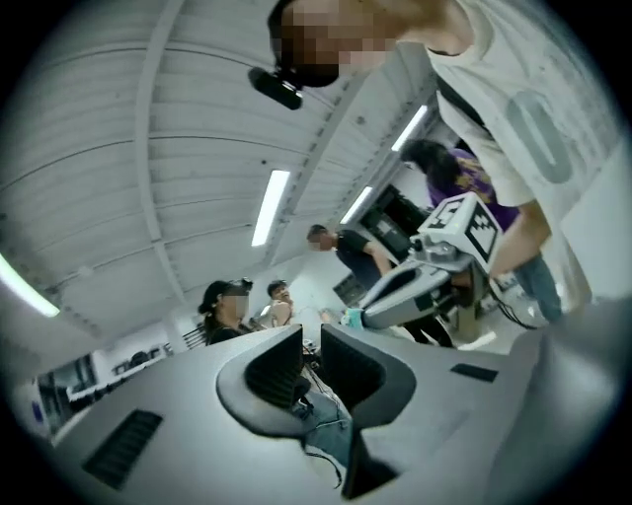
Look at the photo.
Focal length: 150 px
From this vantage point, how far off is the surface at (395, 317)?
Answer: ~14 cm
what is distance of the surface at (225, 139) to the camera
Answer: ~116 cm
Tell me the distance from the camera to the surface at (218, 248).
Answer: ~227 cm
For the surface at (263, 138) and the surface at (390, 123), whose distance to the camera is larger?
Answer: the surface at (390, 123)
